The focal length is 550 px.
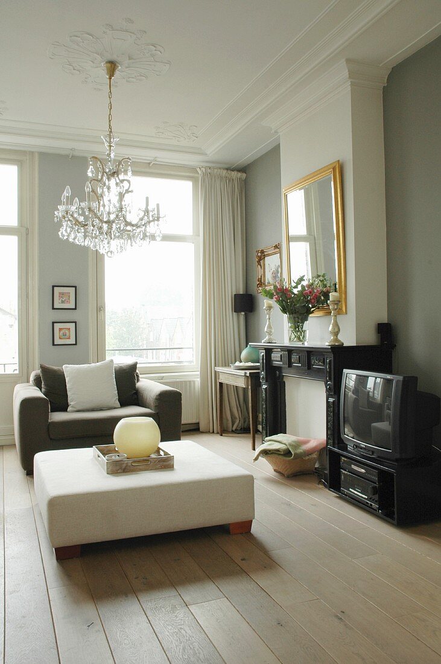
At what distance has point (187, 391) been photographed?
601cm

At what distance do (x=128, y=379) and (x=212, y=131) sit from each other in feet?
8.09

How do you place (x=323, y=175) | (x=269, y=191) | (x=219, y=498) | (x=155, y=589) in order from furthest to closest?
(x=269, y=191)
(x=323, y=175)
(x=219, y=498)
(x=155, y=589)

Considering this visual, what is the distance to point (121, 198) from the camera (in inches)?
143

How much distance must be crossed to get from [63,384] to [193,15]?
3062 mm

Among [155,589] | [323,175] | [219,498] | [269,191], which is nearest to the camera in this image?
[155,589]

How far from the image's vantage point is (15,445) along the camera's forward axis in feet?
17.6

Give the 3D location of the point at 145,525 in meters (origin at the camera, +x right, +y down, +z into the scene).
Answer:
(-0.37, 0.95, 2.69)

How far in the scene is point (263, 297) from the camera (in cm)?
575

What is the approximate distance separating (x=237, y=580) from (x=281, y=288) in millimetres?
2412

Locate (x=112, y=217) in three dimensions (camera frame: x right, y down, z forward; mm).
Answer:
(-725, -772, 3662)

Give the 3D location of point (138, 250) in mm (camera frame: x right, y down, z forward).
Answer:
(-892, -882, 5930)

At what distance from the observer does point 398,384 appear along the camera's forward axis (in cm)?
298

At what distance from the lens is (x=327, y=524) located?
3.04 metres

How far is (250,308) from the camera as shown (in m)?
5.90

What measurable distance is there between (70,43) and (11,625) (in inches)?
132

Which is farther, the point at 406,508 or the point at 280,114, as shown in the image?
the point at 280,114

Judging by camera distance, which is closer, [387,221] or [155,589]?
[155,589]

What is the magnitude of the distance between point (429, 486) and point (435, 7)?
8.86 feet

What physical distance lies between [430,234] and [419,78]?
1036mm

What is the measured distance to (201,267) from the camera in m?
5.98

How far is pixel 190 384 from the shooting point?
602 cm

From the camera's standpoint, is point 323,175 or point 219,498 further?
point 323,175
